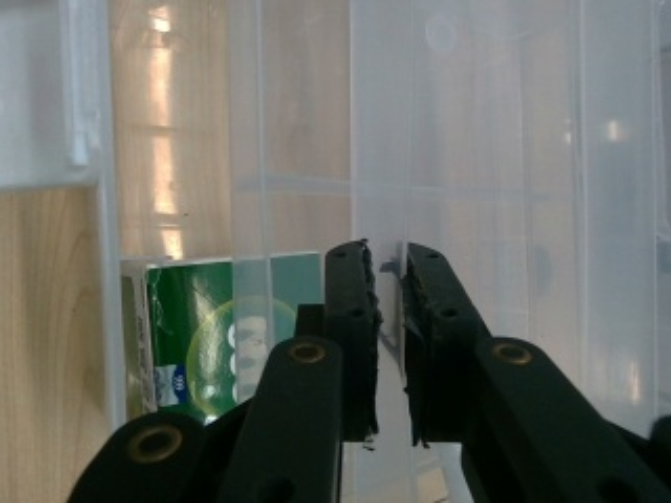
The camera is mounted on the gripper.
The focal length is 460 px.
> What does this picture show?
A black two-fingered gripper is held over clear plastic container walls, with a green box lying on the left.
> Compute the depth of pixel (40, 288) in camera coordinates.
Around 215 mm.
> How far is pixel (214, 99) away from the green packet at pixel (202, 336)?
Around 150 mm.
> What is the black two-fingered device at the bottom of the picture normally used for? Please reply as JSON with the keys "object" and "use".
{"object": "gripper", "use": "grasping and holding objects"}
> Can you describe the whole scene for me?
The view looks down past a pair of black gripper fingers with worn, ragged inner edges. Beneath them is clear, slightly cloudy plastic that looks like a container with dividers, and a green box with a lighter green circle sits to the left. Light wood-grain surface shows on the left side, with bright reflections on the plastic.
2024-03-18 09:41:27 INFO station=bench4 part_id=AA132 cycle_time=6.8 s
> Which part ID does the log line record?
AA132
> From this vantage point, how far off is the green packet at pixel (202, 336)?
Around 176 mm.
